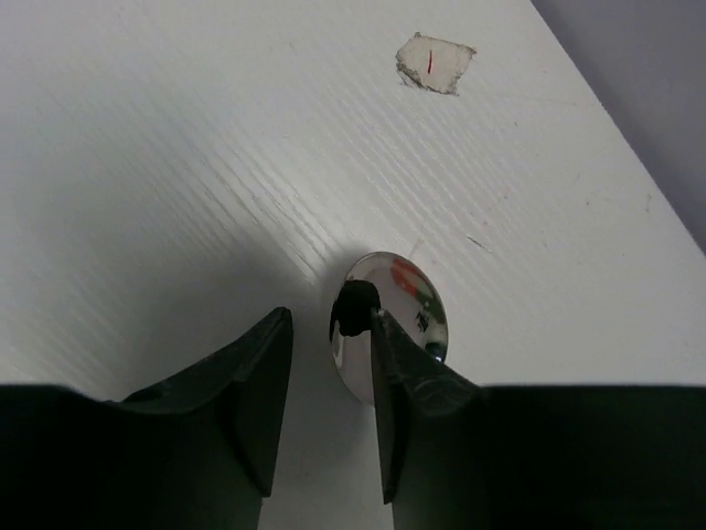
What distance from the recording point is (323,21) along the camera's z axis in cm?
15.0

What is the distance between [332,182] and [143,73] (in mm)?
70

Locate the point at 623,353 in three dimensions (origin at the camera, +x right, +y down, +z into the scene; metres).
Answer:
(0.117, 0.036, 0.180)

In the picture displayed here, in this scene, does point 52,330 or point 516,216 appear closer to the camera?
point 52,330

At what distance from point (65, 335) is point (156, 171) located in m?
0.06

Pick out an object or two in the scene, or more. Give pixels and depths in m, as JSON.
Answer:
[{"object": "spoon", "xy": [404, 309], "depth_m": 0.152}]

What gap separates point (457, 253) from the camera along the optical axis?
16.3 centimetres

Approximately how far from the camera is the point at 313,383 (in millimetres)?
152

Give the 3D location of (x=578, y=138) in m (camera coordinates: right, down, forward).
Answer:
(0.094, -0.053, 0.173)

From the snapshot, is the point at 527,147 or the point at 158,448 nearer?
the point at 158,448

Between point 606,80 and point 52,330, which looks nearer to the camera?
point 52,330

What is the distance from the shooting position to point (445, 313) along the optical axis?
6.22 inches

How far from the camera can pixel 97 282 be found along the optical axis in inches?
5.38

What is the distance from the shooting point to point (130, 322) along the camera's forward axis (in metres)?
0.14

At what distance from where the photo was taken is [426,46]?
0.519 ft

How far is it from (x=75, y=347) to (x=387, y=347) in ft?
0.32

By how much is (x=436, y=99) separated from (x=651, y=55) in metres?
0.08

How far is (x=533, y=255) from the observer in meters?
0.17
